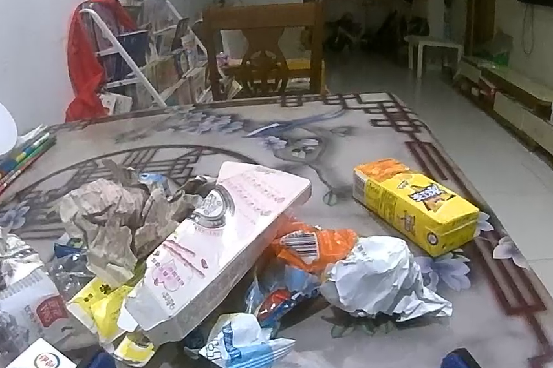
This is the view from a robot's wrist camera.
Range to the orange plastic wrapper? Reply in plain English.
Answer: The orange plastic wrapper is at a depth of 259 mm.
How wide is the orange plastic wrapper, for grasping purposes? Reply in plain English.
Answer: The orange plastic wrapper has a width of 30 mm.
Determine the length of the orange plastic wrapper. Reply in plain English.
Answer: Measured along its longest side, the orange plastic wrapper is about 51 mm.
